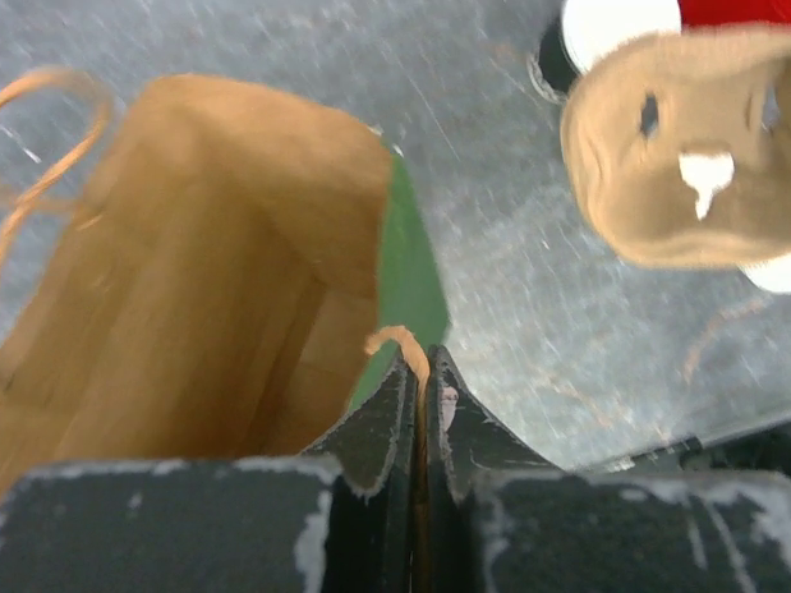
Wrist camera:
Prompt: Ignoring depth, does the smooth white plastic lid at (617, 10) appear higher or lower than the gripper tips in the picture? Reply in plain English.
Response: In the picture, the smooth white plastic lid at (617, 10) appears higher than the gripper tips.

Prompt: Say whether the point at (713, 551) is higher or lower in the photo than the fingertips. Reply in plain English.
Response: In the photo, the point at (713, 551) appears lower than the fingertips.

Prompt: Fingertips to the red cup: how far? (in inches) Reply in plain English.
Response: About 16.5 inches.

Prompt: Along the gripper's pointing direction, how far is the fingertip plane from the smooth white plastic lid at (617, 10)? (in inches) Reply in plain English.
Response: Still 12.6 inches.

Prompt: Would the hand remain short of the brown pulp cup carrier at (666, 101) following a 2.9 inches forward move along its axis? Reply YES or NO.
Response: YES

